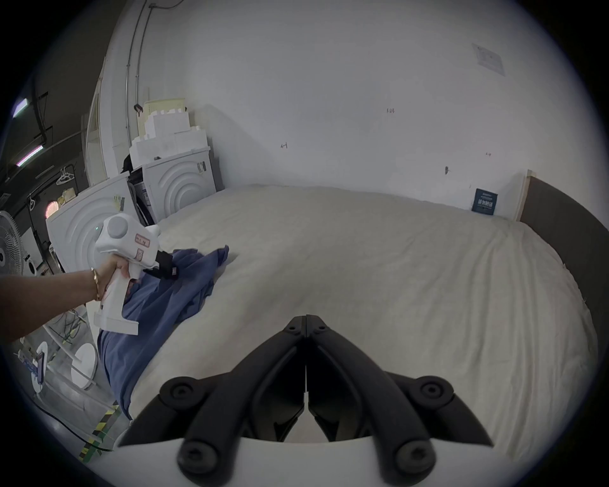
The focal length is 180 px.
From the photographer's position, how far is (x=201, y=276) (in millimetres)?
356

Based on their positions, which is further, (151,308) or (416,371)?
(151,308)

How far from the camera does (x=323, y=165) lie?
1.019m

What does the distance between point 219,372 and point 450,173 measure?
1.221m

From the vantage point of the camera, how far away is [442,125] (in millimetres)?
625

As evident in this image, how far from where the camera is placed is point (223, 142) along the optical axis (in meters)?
1.187

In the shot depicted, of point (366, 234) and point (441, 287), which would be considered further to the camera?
point (366, 234)

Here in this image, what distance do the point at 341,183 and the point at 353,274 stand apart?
0.791m

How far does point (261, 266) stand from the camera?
421mm

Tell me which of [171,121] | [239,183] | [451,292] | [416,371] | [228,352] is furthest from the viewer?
[239,183]

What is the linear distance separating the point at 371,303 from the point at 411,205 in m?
0.637

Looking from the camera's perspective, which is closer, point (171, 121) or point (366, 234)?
point (366, 234)

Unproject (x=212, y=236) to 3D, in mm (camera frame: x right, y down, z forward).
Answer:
(-318, -25, 570)

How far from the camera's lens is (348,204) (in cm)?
74.6

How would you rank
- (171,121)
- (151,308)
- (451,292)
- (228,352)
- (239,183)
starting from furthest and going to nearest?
1. (239,183)
2. (171,121)
3. (451,292)
4. (151,308)
5. (228,352)

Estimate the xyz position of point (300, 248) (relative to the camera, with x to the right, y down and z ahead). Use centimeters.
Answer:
(-1.0, 1.2, 47.5)

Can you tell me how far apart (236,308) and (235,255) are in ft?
0.606

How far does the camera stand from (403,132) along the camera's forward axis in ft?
2.439

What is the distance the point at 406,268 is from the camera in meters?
0.372

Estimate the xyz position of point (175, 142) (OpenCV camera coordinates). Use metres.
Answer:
(-0.868, -0.686, 0.883)

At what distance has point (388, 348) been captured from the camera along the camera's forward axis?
22.7 cm

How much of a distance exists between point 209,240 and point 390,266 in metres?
0.545

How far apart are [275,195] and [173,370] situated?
2.809 feet
